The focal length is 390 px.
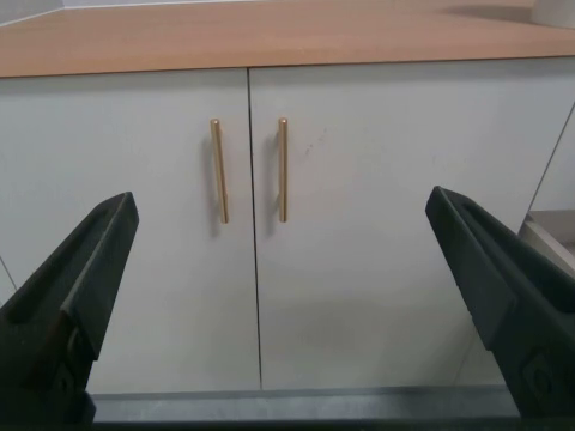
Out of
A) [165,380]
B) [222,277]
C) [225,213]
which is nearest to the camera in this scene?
[225,213]

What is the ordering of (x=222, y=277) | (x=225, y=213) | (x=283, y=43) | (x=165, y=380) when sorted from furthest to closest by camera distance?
(x=165, y=380) → (x=222, y=277) → (x=225, y=213) → (x=283, y=43)

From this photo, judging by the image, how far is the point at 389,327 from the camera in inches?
28.06

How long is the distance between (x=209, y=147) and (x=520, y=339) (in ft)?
1.434

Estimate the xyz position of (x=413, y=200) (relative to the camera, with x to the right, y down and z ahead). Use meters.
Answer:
(0.173, -0.020, 0.558)

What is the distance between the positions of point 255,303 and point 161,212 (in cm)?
22.9

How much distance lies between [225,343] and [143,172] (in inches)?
14.30

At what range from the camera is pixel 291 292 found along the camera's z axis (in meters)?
0.643

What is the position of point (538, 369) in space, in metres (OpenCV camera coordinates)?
(0.051, 0.032, 0.083)

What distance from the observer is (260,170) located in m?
0.509

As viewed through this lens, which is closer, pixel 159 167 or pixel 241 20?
pixel 159 167

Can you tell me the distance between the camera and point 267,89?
45.0 centimetres

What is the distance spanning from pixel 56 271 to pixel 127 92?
1.323 feet

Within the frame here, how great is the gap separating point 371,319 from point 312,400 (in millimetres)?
331

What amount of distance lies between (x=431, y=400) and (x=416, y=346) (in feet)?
0.818

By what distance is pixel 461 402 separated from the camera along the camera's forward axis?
0.903 meters

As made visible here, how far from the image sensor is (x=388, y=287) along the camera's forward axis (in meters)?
0.655

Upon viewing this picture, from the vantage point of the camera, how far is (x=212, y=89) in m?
0.444

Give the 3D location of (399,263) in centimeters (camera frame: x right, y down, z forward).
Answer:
(17.2, 7.6, 62.5)

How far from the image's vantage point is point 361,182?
21.00 inches

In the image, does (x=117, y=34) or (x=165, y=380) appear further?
(x=165, y=380)

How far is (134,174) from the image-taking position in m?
0.495

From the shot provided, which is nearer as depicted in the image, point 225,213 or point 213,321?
point 225,213
